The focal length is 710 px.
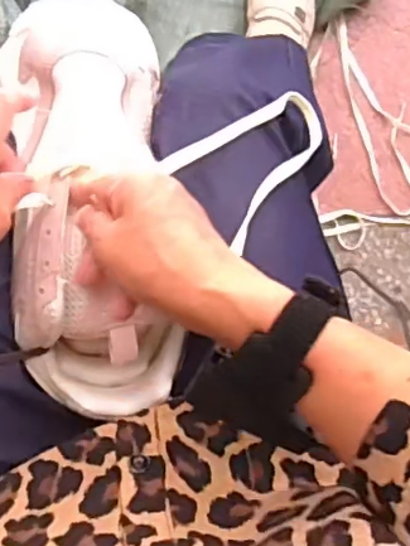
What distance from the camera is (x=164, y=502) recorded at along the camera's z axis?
0.36 metres

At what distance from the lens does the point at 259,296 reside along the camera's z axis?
322 millimetres

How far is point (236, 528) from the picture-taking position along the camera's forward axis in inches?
13.93

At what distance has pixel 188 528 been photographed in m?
0.35

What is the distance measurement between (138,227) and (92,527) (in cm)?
15.0

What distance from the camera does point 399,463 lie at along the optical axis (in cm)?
28.9

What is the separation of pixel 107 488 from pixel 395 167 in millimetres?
681

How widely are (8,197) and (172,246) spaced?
4.07 inches

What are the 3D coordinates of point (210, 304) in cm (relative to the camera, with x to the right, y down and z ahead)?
(0.3, 1.5, 32.6)

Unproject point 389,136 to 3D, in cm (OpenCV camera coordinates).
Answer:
(24.5, -18.1, 92.7)

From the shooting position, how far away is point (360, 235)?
920 mm

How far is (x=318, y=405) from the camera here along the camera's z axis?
12.27 inches

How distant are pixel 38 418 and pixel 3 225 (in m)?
0.13

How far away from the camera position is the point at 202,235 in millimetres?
353

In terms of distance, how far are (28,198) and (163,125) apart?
11.2 centimetres

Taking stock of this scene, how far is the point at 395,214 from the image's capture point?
36.53 inches

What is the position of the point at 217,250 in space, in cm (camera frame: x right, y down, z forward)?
(0.7, -1.1, 34.8)
